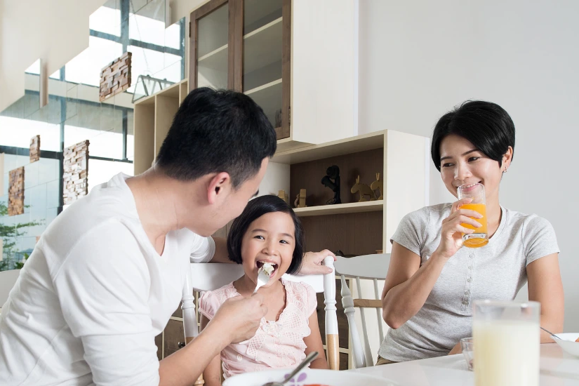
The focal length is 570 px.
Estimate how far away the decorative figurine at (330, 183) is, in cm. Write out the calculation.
Edge pixels: (329, 166), (331, 204)
Physical size ≈ 20.6 cm
Apparent size = √((331 − 329)² + (204 − 166)²) = 38 px
Depth = focal length × physical size / apparent size = 570 × 20.6 / 38 = 309.0 cm
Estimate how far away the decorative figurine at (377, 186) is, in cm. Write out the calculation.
Edge pixels: (377, 172), (378, 199)
Physical size ≈ 13.3 cm
Apparent size = √((378 − 377)² + (199 − 172)²) = 27 px
Depth = focal length × physical size / apparent size = 570 × 13.3 / 27 = 280.8 cm
